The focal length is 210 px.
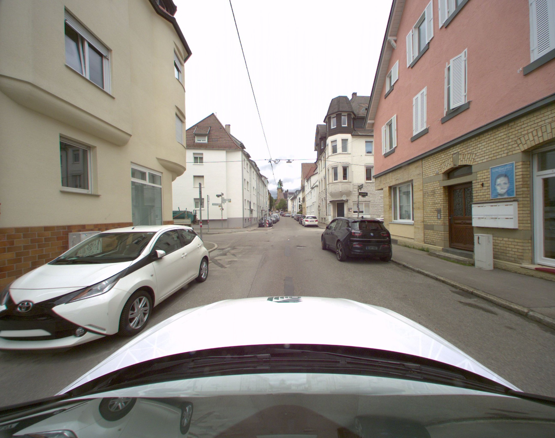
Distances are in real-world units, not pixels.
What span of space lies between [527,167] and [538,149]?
0.42m

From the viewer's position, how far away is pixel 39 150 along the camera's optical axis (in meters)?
4.82

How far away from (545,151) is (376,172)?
7.71 m

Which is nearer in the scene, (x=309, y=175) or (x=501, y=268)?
(x=501, y=268)

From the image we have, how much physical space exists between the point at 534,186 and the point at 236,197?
24.6 metres

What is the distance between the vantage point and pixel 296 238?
14.4 m

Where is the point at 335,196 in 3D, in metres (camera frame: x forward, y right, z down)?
(25.30, 6.57, -2.55)

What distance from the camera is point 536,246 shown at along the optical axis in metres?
5.01

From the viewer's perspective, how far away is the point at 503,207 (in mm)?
5380

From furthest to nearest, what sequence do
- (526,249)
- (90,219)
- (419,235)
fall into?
(419,235)
(90,219)
(526,249)

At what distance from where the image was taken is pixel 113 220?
6.82 m

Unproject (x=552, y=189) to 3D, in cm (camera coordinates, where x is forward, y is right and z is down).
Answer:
(614, 802, -83)

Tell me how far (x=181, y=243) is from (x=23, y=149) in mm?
4068

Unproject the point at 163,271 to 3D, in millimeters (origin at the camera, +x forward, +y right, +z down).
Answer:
(3480, -1981, 891)

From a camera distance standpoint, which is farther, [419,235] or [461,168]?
[419,235]

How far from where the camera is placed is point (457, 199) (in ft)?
23.8

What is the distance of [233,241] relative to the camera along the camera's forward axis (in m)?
13.9

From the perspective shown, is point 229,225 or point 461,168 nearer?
point 461,168

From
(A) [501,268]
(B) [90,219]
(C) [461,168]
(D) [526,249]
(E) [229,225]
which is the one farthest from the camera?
(E) [229,225]

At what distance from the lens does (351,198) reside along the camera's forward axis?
24967 mm

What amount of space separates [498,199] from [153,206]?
1230cm

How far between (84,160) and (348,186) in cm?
2296

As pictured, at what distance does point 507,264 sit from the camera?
536 cm
